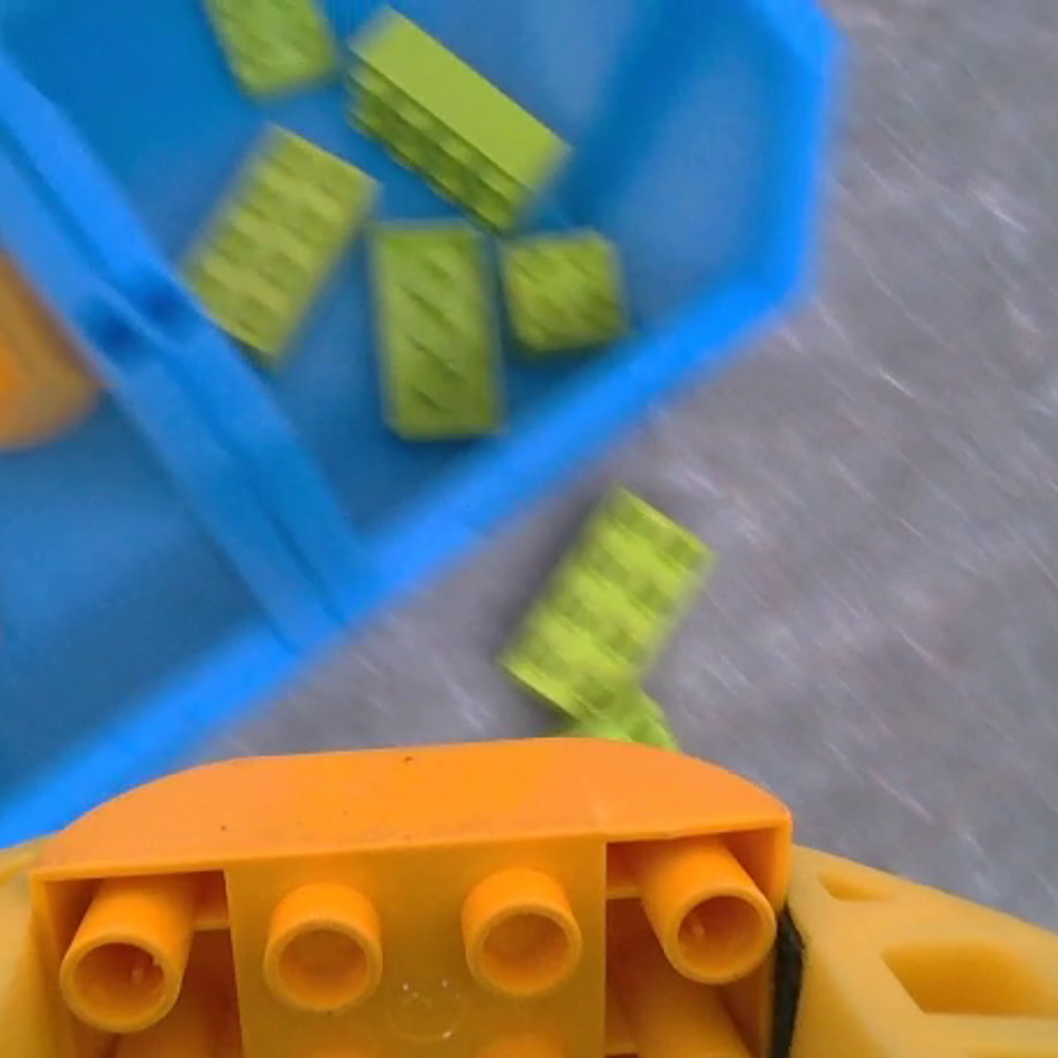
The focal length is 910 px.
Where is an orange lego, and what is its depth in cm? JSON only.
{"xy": [12, 386], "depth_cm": 24.4}
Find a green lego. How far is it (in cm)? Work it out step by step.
Position in the image: (420, 102)
Edges: (408, 164), (480, 74)
Size in pixels = √((480 − 408)² + (164 − 74)²) = 115 px
Real size ≈ 3.3 cm
Distance = focal length × real size / size in pixels = 910 × 3.3 / 115 = 26.1 cm
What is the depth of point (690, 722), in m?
0.275
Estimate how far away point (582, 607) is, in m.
0.258
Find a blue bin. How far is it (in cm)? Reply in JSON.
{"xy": [171, 554], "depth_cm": 26.5}
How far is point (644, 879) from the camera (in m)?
0.074
